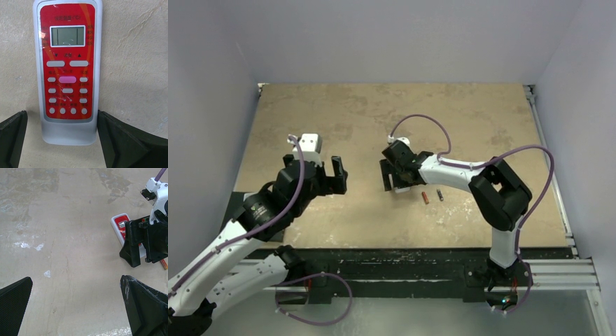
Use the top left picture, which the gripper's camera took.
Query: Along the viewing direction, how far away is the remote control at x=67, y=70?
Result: 0.125 m
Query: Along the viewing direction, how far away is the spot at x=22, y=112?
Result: 0.135 m
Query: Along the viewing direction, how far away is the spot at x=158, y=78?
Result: 0.150 m
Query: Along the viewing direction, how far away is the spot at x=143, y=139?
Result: 0.077 m
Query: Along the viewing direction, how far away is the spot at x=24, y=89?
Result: 0.145 m
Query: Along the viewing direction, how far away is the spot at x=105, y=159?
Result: 0.123 m
